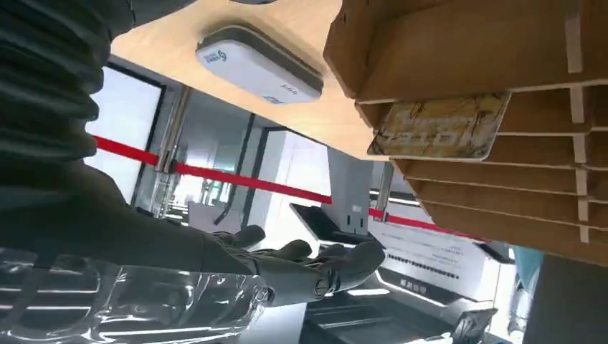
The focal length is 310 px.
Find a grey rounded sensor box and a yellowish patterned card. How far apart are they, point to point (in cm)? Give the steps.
Grey rounded sensor box: pixel (258, 65), depth: about 29.7 cm
Yellowish patterned card: pixel (437, 128), depth: about 12.4 cm
Offset across the image: about 13.0 cm
Depth offset = 29.7 - 12.4 = 17.3 cm
Total distance = sqrt(offset across the image^2 + depth offset^2) = sqrt(13.0^2 + 17.3^2) = 21.6 cm
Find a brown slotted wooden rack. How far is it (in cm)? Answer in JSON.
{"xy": [495, 51], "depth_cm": 12.2}
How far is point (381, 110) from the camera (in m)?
0.167
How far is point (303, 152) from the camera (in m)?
3.756
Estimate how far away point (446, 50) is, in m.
0.135
